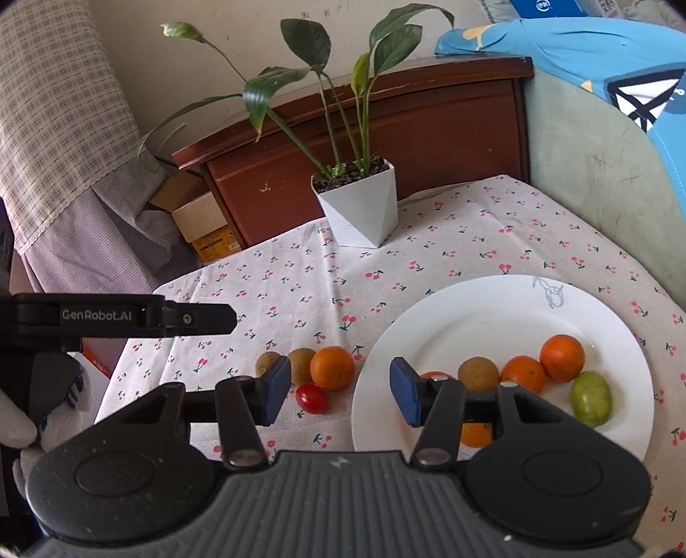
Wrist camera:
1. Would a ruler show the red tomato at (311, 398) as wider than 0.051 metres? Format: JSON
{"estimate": false}
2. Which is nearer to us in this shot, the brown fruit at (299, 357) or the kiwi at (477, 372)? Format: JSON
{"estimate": "kiwi"}
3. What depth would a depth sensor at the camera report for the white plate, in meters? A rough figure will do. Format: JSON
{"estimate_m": 0.22}
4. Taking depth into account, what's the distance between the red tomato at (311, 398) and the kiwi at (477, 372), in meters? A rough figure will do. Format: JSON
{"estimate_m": 0.11}
